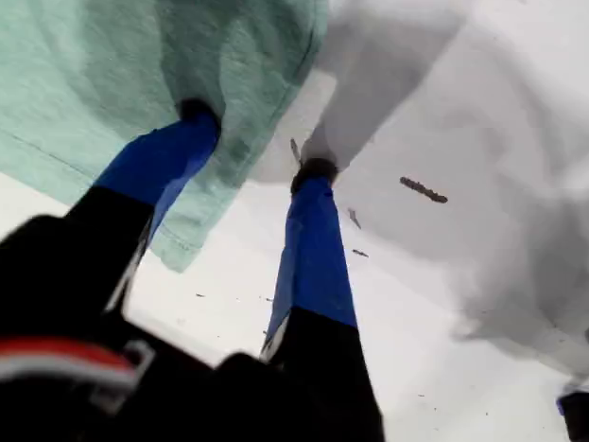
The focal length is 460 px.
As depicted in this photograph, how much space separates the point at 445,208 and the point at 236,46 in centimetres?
8.0

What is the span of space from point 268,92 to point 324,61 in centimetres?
1.9

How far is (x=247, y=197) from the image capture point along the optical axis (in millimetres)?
167

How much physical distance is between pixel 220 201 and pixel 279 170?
29 millimetres

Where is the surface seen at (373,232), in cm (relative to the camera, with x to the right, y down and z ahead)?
(2.8, 0.4, 16.3)

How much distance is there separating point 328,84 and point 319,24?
17mm

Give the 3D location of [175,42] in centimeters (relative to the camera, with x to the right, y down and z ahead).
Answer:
(-3.3, -5.0, 12.9)

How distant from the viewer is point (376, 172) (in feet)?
0.474

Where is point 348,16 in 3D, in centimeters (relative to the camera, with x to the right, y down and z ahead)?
(1.3, -5.0, 11.4)

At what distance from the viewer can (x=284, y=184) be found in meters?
0.157

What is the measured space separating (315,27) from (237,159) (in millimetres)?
52

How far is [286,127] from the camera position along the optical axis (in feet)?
0.462

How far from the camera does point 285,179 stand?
0.512ft

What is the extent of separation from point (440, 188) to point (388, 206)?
0.018 m

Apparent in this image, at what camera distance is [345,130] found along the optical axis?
0.448 ft

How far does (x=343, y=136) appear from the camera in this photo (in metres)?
0.138

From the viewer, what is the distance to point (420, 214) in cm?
15.2

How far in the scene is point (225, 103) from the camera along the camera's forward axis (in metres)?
0.139
